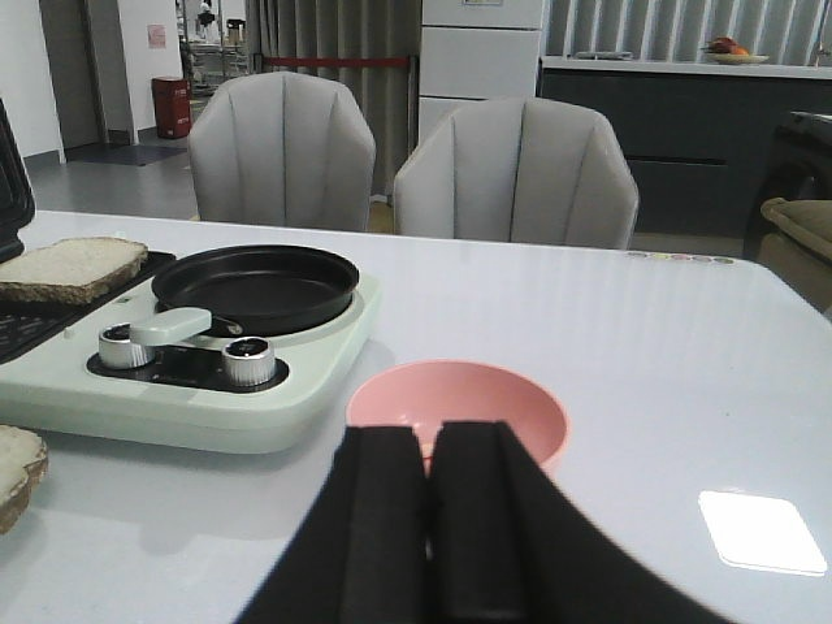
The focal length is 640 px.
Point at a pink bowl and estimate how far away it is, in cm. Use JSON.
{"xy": [420, 395], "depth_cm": 42.8}
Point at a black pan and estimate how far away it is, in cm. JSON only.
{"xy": [258, 289], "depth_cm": 56.2}
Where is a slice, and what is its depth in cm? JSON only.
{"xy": [73, 272], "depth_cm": 54.1}
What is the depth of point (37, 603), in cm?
31.7
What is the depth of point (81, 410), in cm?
39.5
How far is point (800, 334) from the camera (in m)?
0.649
